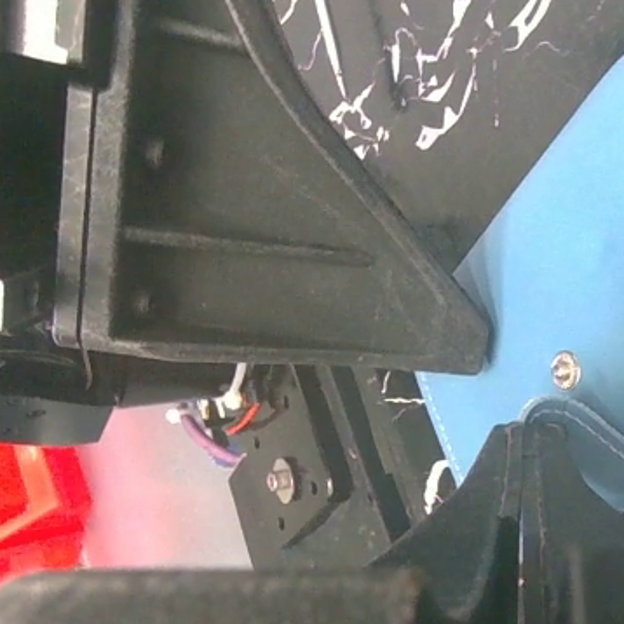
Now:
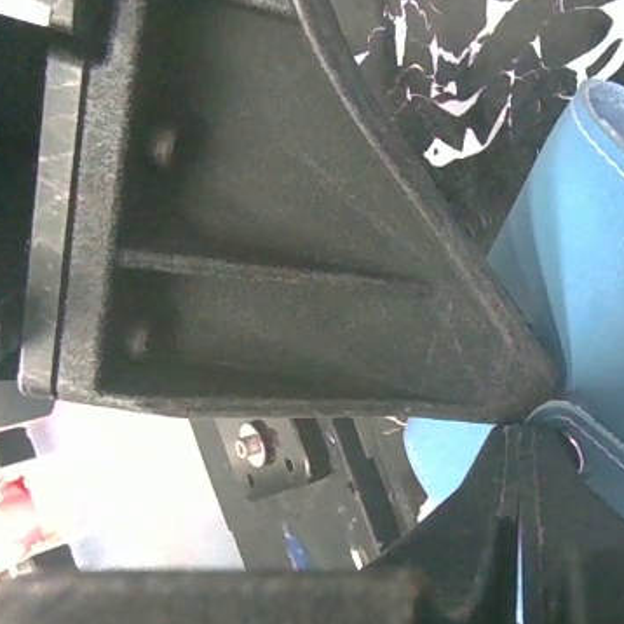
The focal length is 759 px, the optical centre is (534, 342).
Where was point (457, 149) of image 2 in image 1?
[440, 127]
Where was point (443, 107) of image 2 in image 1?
[428, 99]
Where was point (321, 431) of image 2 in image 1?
[342, 447]
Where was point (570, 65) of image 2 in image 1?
[513, 23]
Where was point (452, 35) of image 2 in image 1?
[431, 40]
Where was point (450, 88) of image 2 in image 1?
[432, 81]
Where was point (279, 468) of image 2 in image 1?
[306, 498]
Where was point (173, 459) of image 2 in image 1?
[217, 546]
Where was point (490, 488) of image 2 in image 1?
on the gripper
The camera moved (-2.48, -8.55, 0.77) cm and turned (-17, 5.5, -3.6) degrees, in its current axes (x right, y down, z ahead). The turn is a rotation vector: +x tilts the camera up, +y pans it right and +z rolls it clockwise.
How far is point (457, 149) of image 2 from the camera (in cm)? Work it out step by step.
Same point in image 1: (440, 127)
Lens distortion: small
Without the rotation = (440, 127) rotated by (17, -5.5, 3.6) degrees = (369, -164)
Parallax in y = -164 − 149 = -313 px
Pixels from centre = -164 − 342 = -506 px
Depth = (focal length × move down − pixels from centre × move ahead) ÷ parallax = (759 × (-8.55) − (-506) × 0.77) ÷ (-313) = (-6489.45 − (-389.62)) ÷ (-313) = -6099.83 ÷ (-313) = 19.5 cm
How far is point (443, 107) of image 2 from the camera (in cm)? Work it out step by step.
Same point in image 1: (428, 99)
Lens distortion: small
Without the rotation = (428, 99) rotated by (17, -5.5, 3.6) degrees = (355, -203)
Parallax in y = -203 − 107 = -310 px
Pixels from centre = -203 − 342 = -545 px
Depth = (focal length × move down − pixels from centre × move ahead) ÷ parallax = (759 × (-8.55) − (-545) × 0.77) ÷ (-310) = (-6489.45 − (-419.65)) ÷ (-310) = -6069.8 ÷ (-310) = 19.6 cm
